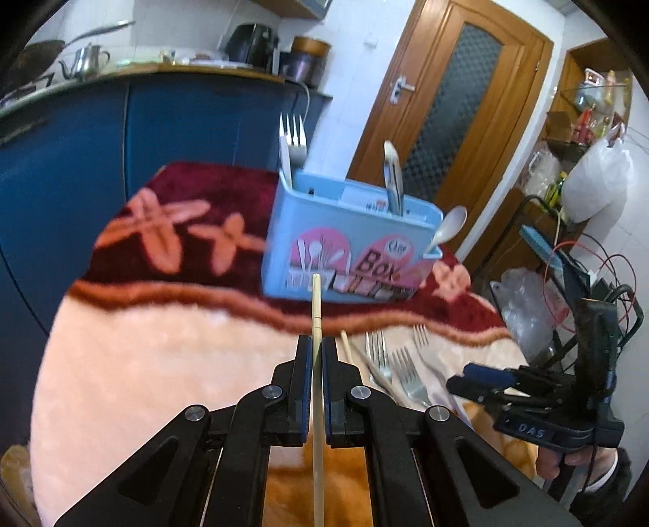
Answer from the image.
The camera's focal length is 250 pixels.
the chopstick at column 316, row 300 / the utensil box at column 345, row 247 distance: 8.2 centimeters
more distant: the utensil box at column 345, row 247 or the chopstick at column 316, row 300: The utensil box
camera-to-pixel column 129, row 297 distance: 17.5 centimeters
pixel column 279, row 284 depth (from camera): 23.4 centimeters
pixel column 449, row 118 z distance from camera: 103.0 centimeters
far object pixel column 277, row 282 vs pixel column 141, row 138: Pixel column 141, row 138
